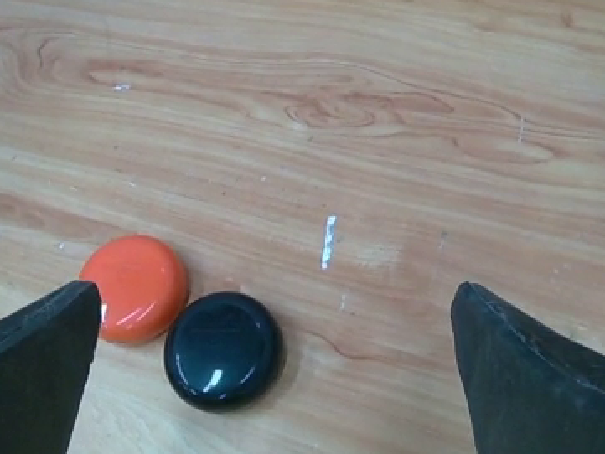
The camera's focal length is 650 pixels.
Taking depth into account, the spot at pixel (485, 84) and the spot at pixel (227, 285) are 15.7 centimeters apart.
From the lens, the spot at pixel (99, 359) is about 28.8 centimeters away.
Along the camera's viewing axis, the spot at pixel (305, 337) is 27.5 centimeters out.
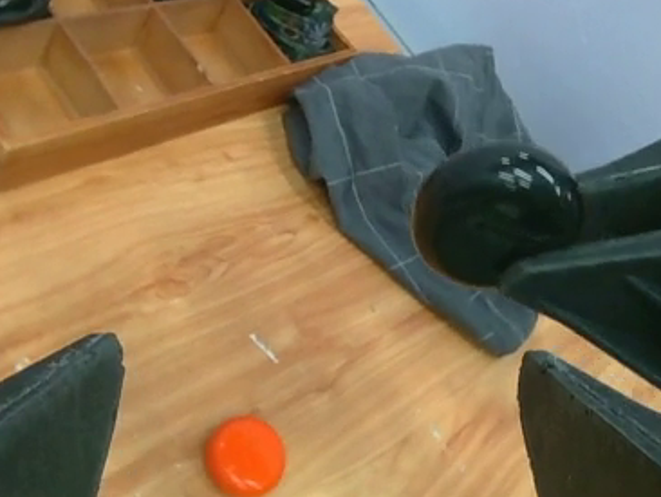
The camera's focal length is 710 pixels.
Taking depth into account, the spot at pixel (623, 449) and the spot at pixel (33, 44) are 48.8 centimeters apart.
From the lens, the spot at pixel (219, 103) is about 54.2 centimeters away.
Along the camera's viewing axis, the spot at pixel (389, 483) is 47.3 centimeters out.
